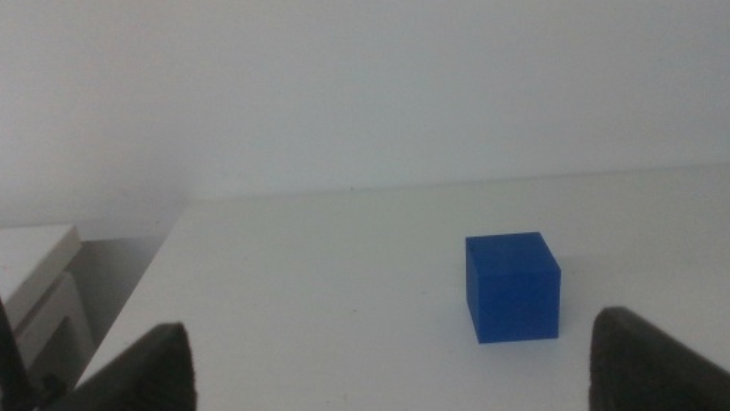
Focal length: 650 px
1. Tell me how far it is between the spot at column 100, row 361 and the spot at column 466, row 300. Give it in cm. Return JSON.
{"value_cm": 25}
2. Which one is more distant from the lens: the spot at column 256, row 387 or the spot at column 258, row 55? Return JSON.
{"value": "spot at column 258, row 55"}
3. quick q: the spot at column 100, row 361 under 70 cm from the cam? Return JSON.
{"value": true}
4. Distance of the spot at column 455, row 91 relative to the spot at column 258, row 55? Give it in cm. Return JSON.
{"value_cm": 19}
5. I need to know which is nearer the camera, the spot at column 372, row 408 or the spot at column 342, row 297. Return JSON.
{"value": "spot at column 372, row 408"}
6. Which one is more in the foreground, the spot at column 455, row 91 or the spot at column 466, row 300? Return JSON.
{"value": "spot at column 466, row 300"}
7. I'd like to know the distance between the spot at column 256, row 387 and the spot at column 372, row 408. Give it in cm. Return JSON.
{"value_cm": 8}
